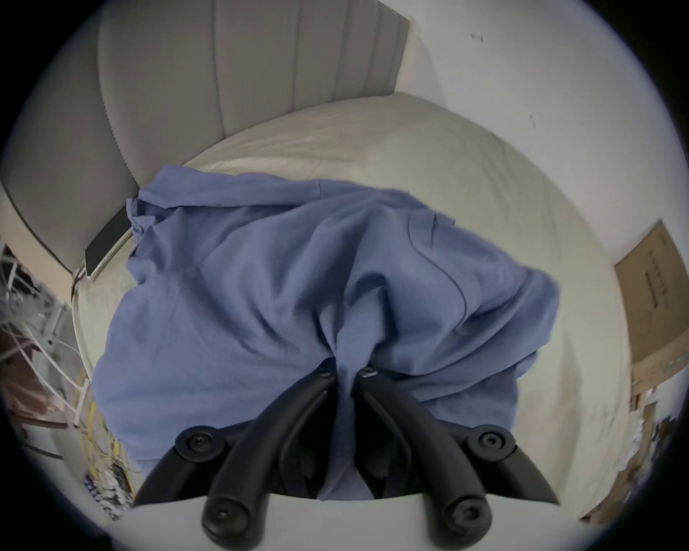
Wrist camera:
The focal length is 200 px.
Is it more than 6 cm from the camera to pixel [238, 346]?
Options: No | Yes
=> Yes
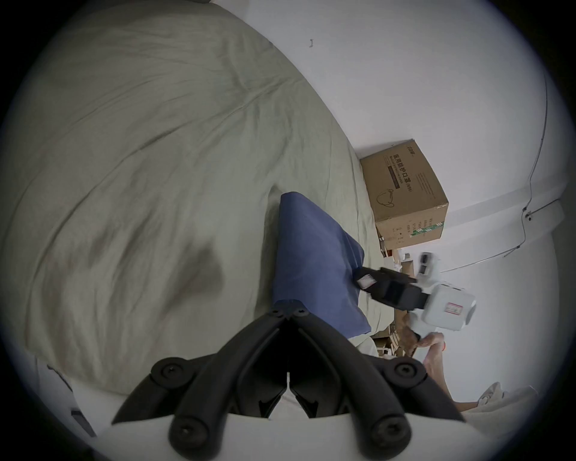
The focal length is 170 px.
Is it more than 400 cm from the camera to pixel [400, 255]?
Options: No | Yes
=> No
